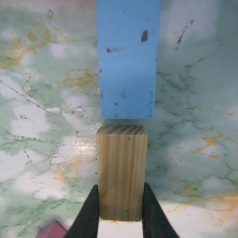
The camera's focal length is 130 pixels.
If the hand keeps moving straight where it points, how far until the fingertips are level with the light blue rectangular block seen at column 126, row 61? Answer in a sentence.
The remaining forward travel before the fingers are even with the light blue rectangular block seen at column 126, row 61 is 0.006 m.
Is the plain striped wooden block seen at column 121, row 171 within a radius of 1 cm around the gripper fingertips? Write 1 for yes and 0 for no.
0
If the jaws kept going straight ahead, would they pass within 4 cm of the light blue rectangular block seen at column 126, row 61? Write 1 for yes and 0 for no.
0
